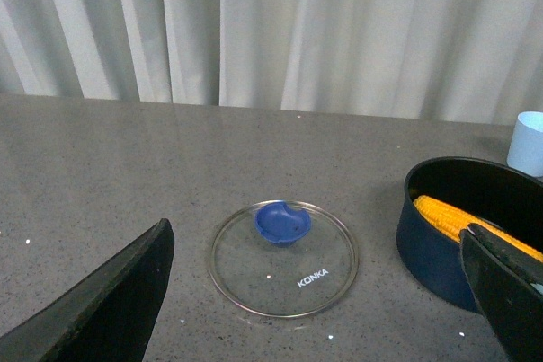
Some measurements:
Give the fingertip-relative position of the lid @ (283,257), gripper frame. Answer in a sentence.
For the tool tip to get to the lid @ (283,257), move it 0.005 meters to the left, 0.230 meters down and 0.219 meters forward.

